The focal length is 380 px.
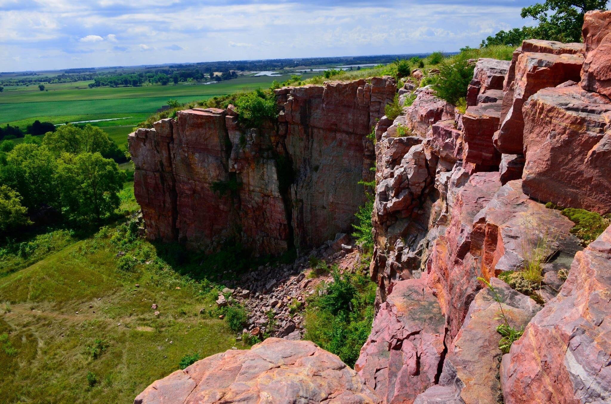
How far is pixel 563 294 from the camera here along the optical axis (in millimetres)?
5645

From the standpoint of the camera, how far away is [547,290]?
6.46 meters

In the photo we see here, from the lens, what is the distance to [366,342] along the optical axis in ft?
34.2

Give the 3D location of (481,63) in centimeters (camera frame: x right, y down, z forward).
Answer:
(603, -473, 1291)

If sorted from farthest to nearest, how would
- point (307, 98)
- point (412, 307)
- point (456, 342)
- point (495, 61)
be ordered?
1. point (307, 98)
2. point (495, 61)
3. point (412, 307)
4. point (456, 342)

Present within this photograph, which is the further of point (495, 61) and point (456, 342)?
point (495, 61)

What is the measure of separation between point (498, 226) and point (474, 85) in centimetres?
690

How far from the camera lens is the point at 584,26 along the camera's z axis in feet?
27.3

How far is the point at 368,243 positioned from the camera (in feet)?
67.1

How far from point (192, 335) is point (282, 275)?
270 inches

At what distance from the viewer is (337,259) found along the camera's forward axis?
23.5 metres

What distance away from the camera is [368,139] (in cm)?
2430

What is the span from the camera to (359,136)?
2511 centimetres

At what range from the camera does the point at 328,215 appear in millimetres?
26875

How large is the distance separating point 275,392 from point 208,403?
107 cm

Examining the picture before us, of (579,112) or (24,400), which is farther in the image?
(24,400)

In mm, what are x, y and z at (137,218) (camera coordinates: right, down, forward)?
(-15231, 1503, 34281)

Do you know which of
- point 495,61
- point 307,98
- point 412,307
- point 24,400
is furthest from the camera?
point 307,98

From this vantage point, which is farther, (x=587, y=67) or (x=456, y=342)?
(x=587, y=67)

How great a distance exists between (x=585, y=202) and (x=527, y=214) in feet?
3.25

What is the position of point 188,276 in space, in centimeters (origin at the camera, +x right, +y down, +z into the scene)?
(-850, 541, 2755)

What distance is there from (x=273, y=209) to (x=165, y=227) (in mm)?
10477

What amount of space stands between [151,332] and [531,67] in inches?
889
